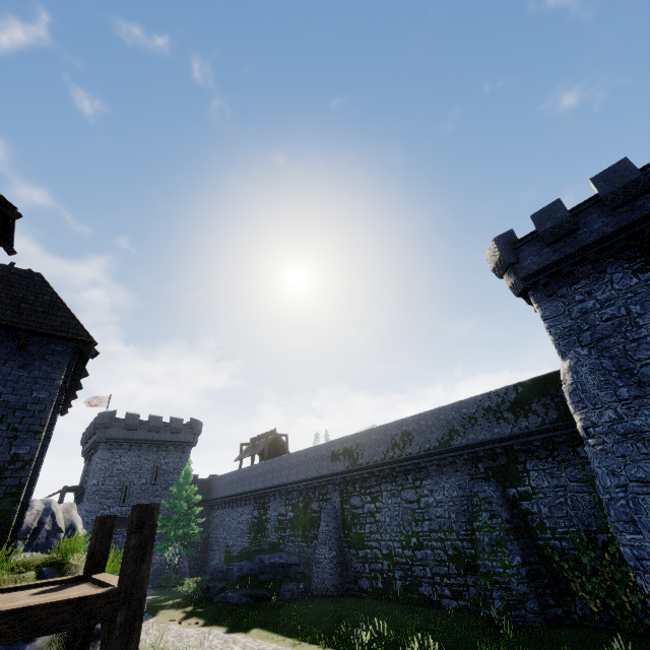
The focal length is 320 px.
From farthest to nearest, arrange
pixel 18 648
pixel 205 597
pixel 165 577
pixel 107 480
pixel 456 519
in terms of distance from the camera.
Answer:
pixel 107 480
pixel 165 577
pixel 205 597
pixel 456 519
pixel 18 648

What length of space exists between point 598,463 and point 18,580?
685 inches

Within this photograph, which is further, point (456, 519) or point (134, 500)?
point (134, 500)

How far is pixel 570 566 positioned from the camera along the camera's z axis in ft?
47.9

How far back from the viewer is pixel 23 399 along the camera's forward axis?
29.5 ft

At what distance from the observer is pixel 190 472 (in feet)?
108

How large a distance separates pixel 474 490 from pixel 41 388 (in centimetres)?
1983

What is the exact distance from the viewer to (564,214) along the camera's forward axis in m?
14.9

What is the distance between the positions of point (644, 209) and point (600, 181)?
6.86ft

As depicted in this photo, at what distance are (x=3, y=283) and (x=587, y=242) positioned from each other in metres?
22.4

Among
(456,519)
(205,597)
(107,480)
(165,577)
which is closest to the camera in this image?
(456,519)

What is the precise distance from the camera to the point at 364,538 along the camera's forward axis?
2322cm

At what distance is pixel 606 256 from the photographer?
14.1 meters

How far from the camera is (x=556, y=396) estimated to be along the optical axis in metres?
16.3

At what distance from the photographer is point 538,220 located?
15695 millimetres

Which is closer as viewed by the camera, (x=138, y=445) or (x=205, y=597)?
(x=205, y=597)

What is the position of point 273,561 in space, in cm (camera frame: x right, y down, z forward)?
(-384, 1769, 2434)

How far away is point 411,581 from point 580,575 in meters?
9.42

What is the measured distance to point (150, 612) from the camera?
859 inches

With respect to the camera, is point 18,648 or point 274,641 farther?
point 274,641

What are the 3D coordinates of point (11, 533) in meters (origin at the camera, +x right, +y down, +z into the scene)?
(-7.89, 5.26, 8.19)

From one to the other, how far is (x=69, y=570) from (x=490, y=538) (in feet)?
56.0

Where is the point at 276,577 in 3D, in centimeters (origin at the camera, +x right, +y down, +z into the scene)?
(-353, 1846, 2377)
